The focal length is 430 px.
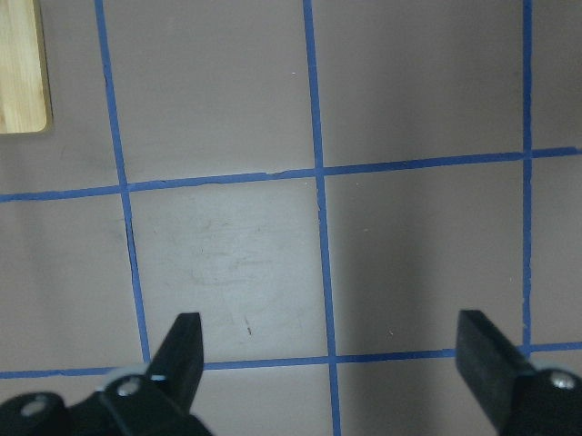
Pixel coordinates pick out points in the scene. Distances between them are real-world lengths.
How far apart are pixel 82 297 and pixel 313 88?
15.14 inches

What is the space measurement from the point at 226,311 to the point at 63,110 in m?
0.31

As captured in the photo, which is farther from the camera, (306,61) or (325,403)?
(325,403)

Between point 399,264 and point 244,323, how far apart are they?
205 millimetres

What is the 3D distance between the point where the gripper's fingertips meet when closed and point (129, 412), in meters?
0.08

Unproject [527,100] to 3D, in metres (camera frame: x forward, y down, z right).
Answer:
(0.475, -0.130, 0.257)

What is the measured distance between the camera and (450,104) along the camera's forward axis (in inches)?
18.86

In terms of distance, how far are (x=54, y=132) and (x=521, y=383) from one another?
547 mm

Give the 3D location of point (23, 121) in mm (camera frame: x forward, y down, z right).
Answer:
(497, -112, -323)

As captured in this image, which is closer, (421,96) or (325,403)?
(421,96)

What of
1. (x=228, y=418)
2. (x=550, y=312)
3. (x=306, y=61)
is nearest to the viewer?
(x=306, y=61)

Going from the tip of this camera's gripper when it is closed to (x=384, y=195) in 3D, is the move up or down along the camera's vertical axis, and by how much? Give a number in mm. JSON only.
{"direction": "up", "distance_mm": 63}

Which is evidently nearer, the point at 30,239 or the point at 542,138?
the point at 542,138

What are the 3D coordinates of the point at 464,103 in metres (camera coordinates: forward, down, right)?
(0.478, -0.128, 0.186)

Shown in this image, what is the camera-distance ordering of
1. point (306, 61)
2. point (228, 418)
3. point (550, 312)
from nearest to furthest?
1. point (306, 61)
2. point (550, 312)
3. point (228, 418)

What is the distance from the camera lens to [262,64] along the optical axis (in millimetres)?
482

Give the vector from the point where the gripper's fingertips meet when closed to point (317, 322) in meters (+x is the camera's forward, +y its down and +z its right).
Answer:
(0.367, 0.092, 0.013)

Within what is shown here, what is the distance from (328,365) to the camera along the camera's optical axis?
1.753 ft

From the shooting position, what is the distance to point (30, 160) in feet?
1.68

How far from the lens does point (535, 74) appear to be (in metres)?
0.47

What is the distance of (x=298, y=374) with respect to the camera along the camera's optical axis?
0.54 metres

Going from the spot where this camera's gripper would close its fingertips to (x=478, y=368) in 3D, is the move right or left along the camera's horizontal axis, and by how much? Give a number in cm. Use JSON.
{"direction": "right", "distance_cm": 4.2}

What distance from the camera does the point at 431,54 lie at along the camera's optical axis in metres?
0.47

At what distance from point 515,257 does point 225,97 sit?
38.8cm

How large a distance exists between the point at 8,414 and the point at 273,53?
452 mm

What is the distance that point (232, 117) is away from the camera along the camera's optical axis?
493 mm

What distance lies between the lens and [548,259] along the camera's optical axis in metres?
0.50
